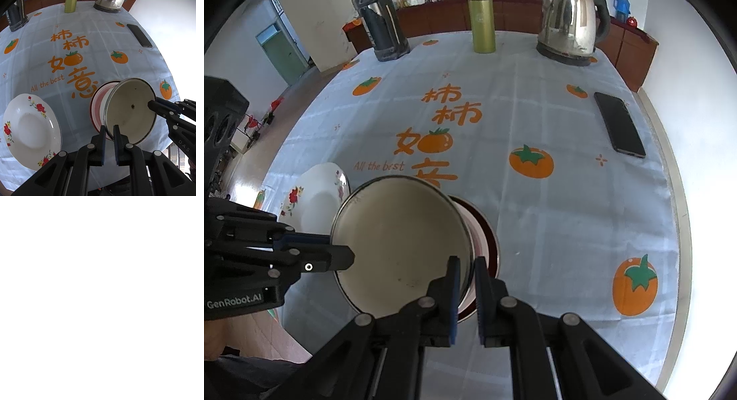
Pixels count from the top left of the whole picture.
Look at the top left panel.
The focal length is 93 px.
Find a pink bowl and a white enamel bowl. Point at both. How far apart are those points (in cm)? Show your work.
Pink bowl: at (99, 104), depth: about 16.8 cm
White enamel bowl: at (130, 111), depth: about 17.1 cm
Gap in the image plane: about 5.9 cm
Depth gap = 17.1 - 16.8 = 0.3 cm
Total distance = sqrt(gap in the image plane^2 + depth gap^2) = sqrt(5.9^2 + 0.3^2) = 5.9 cm
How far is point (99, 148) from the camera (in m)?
0.08
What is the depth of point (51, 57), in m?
0.21
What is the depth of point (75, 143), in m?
0.20
